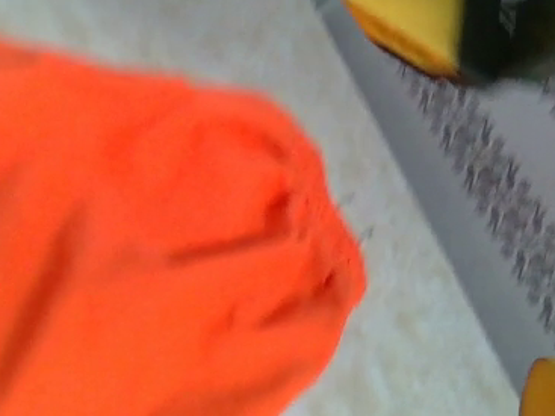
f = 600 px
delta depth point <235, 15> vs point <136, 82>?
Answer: About 239 mm.
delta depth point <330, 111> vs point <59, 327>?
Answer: About 408 mm.
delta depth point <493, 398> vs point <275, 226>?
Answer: About 211 mm.
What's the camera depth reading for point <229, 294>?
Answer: Estimated at 366 mm.
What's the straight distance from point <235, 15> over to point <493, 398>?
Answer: Close to 475 mm.
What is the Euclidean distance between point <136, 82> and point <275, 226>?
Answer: About 137 mm apart.
